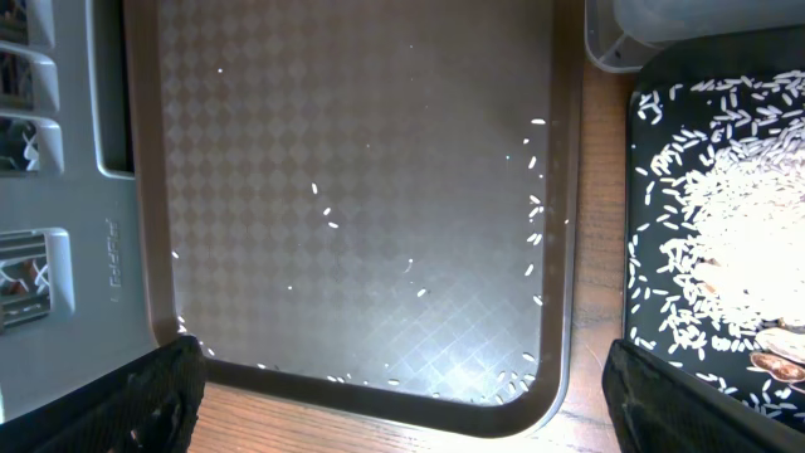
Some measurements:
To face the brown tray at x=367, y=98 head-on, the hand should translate two centimetres left and four centimetres up.
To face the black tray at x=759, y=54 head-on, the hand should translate sixteen centimetres right and seven centimetres up.
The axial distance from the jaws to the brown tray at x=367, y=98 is nineteen centimetres.
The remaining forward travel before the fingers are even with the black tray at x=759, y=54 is thirteen centimetres.
